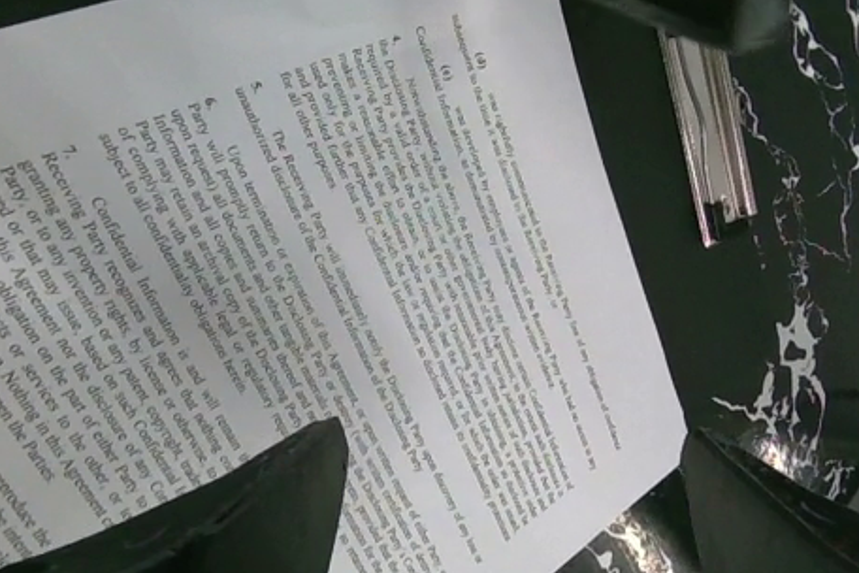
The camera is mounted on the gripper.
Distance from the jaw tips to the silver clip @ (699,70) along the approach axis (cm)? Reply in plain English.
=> Ignoring sideways offset, the silver clip @ (699,70) is ahead of the fingertips along the approach axis by 18.7 cm.
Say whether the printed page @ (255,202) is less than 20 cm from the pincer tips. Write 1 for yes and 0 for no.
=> 1
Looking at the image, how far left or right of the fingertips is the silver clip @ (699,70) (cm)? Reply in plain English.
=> To line the gripper up with the silver clip @ (699,70), it needs to move 6.8 cm to the right.
